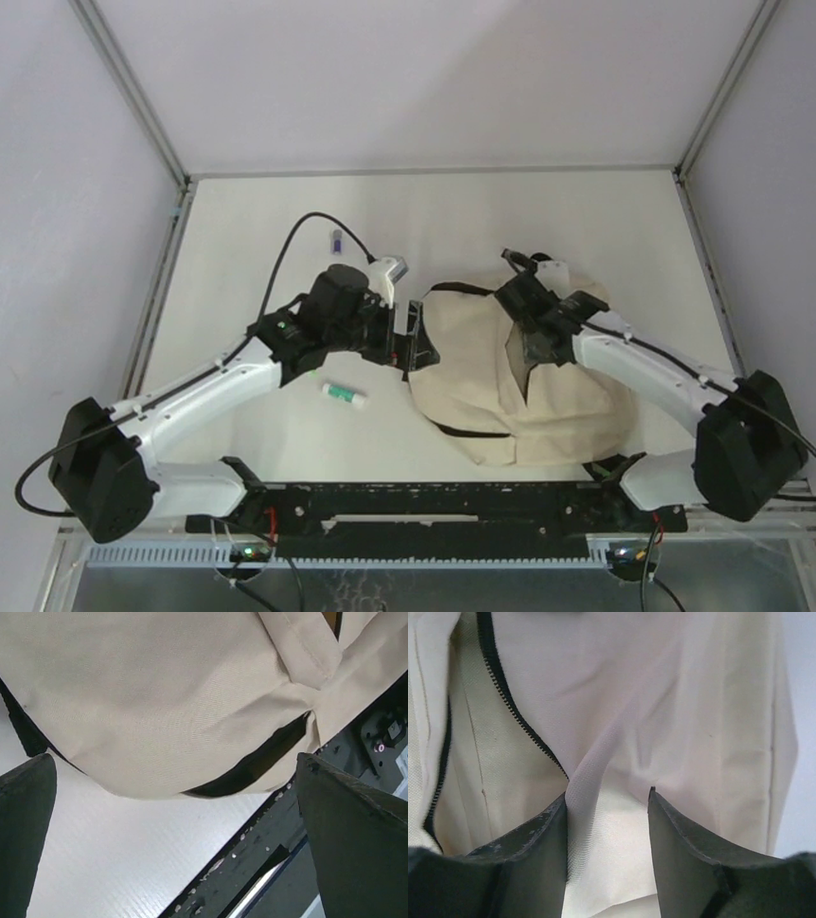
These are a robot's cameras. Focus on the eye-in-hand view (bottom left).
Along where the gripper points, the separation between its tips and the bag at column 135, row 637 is 102 mm.
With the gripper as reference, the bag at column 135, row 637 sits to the left.
